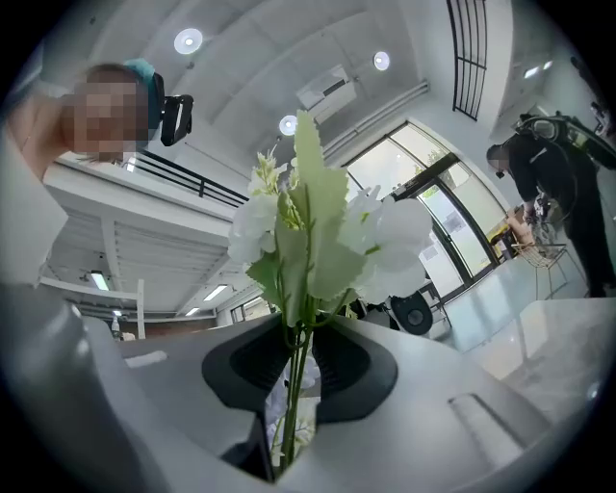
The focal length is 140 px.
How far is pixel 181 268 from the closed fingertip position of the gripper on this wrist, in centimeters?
338.1

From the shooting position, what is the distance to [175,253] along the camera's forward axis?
198.1 cm

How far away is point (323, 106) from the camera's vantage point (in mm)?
2943

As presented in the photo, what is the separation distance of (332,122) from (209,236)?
15.743ft

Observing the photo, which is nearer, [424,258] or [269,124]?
[424,258]

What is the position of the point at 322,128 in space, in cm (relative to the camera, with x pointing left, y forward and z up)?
(-56.6, 398.6, 364.2)

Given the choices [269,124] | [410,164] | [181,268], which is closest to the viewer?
[181,268]

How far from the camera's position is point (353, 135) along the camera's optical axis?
3.461 metres

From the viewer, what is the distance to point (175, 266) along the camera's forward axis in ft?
7.336

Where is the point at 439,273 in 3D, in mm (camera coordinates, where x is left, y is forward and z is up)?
(-2743, 2320, -666)

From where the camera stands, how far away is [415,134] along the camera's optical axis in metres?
2.960

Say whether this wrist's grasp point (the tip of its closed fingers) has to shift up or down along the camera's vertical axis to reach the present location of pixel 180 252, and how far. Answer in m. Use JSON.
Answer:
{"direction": "down", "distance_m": 0.140}

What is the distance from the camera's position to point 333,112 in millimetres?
3142

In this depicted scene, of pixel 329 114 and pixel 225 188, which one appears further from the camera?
pixel 329 114

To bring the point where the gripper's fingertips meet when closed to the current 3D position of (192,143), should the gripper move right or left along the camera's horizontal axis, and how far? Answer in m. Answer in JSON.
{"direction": "left", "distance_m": 2.670}

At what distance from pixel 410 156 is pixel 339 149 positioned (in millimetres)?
1991

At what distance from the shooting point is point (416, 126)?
2902mm

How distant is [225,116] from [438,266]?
20.348ft

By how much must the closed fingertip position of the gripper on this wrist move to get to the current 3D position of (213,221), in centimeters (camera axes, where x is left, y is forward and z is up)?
(122.7, 164.5, 31.4)

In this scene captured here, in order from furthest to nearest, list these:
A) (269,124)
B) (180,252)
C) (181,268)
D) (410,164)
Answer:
1. (269,124)
2. (410,164)
3. (181,268)
4. (180,252)

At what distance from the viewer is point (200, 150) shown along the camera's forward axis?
2.687 m

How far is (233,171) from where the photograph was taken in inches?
135.97

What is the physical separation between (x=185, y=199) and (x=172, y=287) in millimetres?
2849

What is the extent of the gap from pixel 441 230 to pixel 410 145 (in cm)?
243.7

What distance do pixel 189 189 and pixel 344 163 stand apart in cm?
405.5

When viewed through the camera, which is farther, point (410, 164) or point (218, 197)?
point (410, 164)

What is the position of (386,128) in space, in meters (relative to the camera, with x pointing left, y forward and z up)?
(-2.350, 3.265, 3.276)
